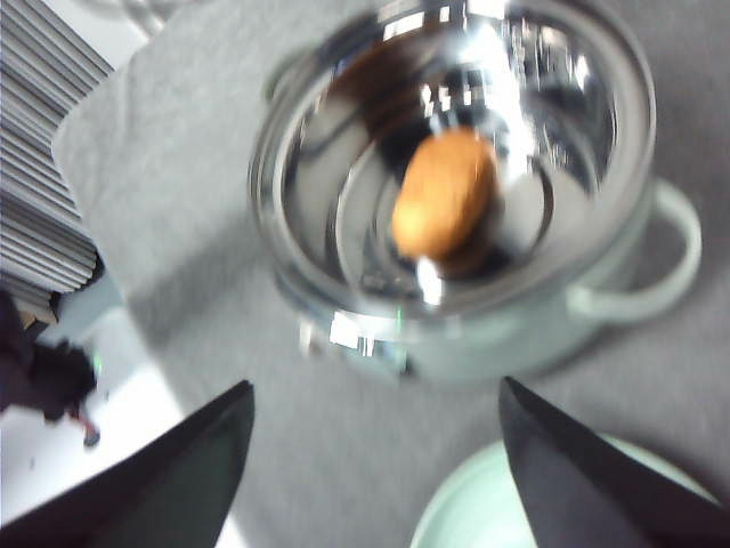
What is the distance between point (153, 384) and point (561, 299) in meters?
0.372

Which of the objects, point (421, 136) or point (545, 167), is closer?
point (545, 167)

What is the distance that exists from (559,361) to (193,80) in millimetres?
522

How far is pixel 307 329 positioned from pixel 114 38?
4.187 feet

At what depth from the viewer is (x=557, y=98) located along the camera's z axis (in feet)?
1.084

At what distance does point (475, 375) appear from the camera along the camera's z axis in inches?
12.59

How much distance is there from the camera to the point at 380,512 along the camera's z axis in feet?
1.181

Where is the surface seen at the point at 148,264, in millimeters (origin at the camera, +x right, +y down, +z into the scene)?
(-231, -9, 529)

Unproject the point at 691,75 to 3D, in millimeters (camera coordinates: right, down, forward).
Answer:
(248, -154, 405)

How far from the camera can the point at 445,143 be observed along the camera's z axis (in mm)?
335

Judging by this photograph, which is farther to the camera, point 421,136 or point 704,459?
point 421,136

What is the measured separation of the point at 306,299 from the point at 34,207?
1.425m

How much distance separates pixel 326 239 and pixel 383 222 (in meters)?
0.053

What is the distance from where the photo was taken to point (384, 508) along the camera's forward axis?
1.180 feet

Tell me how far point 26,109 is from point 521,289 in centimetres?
140.2

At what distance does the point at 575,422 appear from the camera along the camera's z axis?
0.334ft

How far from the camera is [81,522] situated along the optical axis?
0.226 ft

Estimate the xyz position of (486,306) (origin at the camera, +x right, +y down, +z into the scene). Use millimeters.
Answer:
(55, 17, 252)

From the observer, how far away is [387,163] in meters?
0.415

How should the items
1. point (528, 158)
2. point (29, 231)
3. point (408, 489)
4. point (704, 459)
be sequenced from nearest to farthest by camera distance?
point (704, 459)
point (408, 489)
point (528, 158)
point (29, 231)

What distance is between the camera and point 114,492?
0.250 ft

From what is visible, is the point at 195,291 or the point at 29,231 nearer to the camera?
the point at 195,291

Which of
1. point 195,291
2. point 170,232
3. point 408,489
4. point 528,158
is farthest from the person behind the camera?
point 170,232
